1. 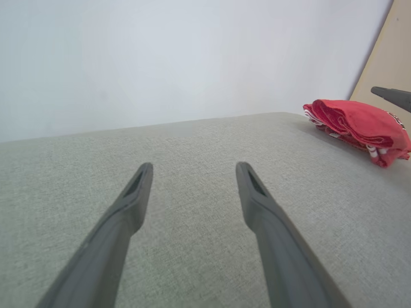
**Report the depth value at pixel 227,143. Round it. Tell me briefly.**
Approximately 31 centimetres.

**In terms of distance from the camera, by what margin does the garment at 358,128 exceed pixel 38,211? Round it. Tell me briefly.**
Looks like 21 centimetres.

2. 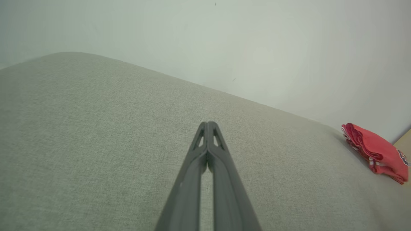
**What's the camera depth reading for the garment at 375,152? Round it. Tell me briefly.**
Maybe 38 centimetres.

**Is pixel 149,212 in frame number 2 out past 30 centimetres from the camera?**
Nope

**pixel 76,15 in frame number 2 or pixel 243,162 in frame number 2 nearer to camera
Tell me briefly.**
Pixel 243,162 in frame number 2 is closer.

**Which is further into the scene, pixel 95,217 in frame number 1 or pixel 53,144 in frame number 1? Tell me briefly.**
Pixel 53,144 in frame number 1 is the farther one.

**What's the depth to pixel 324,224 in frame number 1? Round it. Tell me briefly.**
About 18 centimetres.

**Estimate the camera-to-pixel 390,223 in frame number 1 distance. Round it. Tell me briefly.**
Its depth is about 21 centimetres.

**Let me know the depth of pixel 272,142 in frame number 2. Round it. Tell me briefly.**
Roughly 31 centimetres from the viewpoint.

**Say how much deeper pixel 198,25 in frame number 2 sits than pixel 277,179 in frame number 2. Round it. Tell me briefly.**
Approximately 34 centimetres.

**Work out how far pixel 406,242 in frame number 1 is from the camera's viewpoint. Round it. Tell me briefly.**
Its depth is about 19 centimetres.

